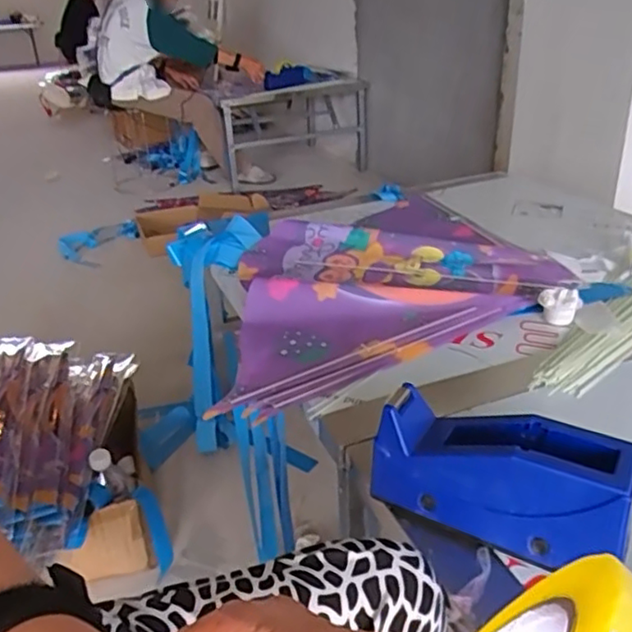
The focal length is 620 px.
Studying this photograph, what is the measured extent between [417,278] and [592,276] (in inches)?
10.29

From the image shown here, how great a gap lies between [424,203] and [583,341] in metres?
0.582

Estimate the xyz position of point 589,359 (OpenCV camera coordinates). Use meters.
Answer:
(0.320, 0.051, 0.738)

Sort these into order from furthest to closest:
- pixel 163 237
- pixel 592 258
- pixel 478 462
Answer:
pixel 163 237
pixel 592 258
pixel 478 462

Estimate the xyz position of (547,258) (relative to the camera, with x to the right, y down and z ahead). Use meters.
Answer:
(0.362, -0.090, 0.981)

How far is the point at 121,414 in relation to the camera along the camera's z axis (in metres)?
1.196

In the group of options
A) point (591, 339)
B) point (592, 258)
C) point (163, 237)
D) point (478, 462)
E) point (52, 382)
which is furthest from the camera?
point (163, 237)

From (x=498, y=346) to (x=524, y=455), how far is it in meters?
0.338

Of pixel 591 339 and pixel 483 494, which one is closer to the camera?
pixel 483 494

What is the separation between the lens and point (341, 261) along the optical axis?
3.397 feet

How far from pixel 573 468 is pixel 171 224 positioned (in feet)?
7.092

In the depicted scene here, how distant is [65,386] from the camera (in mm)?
1153

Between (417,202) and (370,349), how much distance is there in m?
0.601

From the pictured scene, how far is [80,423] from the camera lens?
109.4 centimetres

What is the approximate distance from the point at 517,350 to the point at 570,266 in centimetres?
25.6

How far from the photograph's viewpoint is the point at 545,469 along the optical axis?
46.7cm

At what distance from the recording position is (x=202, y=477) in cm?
132.0

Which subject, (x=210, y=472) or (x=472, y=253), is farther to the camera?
(x=210, y=472)

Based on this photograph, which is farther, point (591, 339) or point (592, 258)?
point (592, 258)

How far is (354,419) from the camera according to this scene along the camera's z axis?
2.209 ft

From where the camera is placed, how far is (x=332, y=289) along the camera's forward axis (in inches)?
34.49

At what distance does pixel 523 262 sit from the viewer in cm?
97.8

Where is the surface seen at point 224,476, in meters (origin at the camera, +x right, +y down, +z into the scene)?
(-0.193, 0.338, 1.312)
